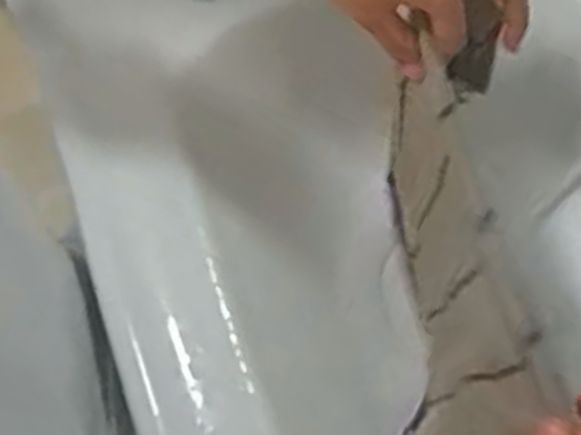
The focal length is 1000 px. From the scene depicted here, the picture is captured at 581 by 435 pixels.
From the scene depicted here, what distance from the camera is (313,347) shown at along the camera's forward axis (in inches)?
26.99

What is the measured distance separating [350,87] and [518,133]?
0.119m

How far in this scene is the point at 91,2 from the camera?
674 mm

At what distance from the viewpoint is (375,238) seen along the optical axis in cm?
69.7

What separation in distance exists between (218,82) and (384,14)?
203 mm

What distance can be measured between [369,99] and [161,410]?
25.0cm

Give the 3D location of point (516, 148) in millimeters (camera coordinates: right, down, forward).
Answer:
(155, -48, 667)

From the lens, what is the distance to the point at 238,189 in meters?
0.698

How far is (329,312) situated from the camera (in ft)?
2.272

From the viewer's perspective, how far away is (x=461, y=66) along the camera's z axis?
1.892 ft

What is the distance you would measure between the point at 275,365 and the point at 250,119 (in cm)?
16.9

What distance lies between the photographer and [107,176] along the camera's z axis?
634 millimetres

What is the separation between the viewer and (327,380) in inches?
26.71

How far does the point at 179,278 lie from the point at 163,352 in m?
0.048

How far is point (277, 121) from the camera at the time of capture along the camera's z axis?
69.2cm

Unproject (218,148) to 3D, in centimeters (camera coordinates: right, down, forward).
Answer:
(-4.8, -4.8, 69.5)

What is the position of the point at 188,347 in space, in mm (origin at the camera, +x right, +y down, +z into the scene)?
(-59, 76, 602)
